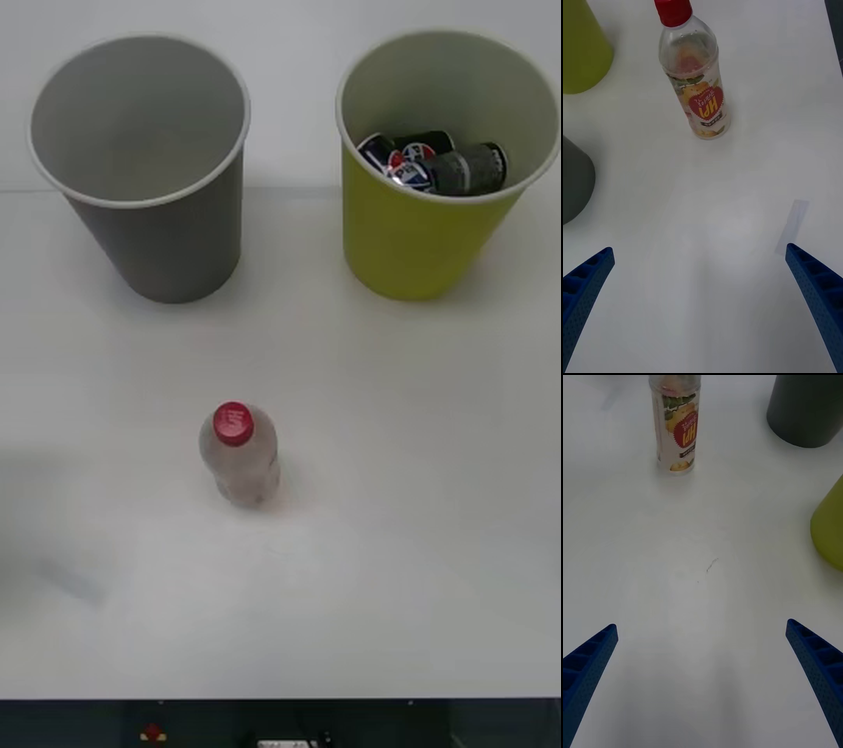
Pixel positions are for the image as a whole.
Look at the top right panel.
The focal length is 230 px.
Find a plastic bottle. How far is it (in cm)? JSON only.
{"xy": [694, 82], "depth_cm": 25.8}
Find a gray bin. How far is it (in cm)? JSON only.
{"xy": [573, 183], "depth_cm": 36.0}
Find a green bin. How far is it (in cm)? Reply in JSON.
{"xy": [581, 49], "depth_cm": 41.7}
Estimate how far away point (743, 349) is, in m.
0.291
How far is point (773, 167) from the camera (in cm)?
34.9
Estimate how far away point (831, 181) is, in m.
0.325
